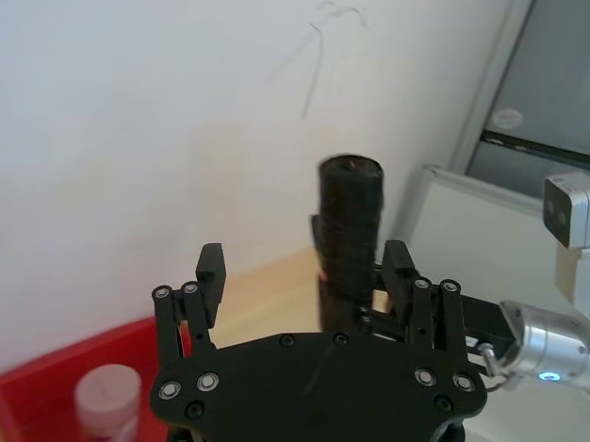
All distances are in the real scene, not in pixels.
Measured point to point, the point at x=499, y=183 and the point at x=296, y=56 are 80.7cm apart.
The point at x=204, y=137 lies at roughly 39.3cm from the camera.
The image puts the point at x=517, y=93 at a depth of 94.8cm.
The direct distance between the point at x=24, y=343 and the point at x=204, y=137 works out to 25.3cm.
